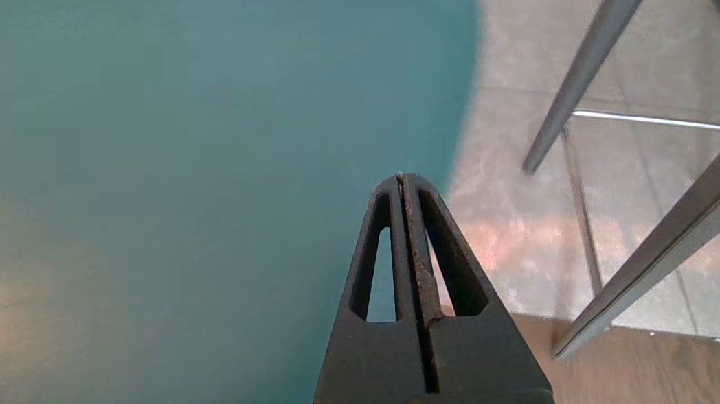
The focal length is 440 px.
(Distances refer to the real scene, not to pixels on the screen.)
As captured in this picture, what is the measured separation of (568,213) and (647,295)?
8.49 inches

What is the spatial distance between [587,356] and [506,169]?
1.405ft

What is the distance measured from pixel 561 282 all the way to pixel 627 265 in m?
0.314

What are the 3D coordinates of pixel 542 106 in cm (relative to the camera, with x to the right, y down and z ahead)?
(47.6, -24.7, 113.1)

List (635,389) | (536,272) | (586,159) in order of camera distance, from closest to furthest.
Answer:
(635,389) → (536,272) → (586,159)

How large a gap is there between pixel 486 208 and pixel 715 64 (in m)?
0.918

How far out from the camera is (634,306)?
0.819 metres

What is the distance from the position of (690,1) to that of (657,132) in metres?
0.700

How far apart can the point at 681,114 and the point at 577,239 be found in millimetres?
547

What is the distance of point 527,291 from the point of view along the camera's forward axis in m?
0.836

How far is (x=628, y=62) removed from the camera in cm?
124.8

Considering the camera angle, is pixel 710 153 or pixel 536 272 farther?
pixel 710 153

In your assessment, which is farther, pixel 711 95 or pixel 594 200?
pixel 711 95

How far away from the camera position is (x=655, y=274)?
51.3 cm

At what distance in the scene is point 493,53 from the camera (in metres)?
1.256

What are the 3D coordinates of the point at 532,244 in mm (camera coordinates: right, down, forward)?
(357, 88, 896)

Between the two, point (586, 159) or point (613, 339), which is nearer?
point (613, 339)

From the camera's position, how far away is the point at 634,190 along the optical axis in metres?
0.979

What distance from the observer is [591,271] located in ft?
2.358

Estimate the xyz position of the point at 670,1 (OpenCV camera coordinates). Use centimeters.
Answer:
(103.7, -66.7, 143.0)

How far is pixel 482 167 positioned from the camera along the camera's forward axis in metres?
1.010

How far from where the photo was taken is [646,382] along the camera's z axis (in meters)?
0.741

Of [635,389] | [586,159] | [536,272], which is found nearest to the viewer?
[635,389]
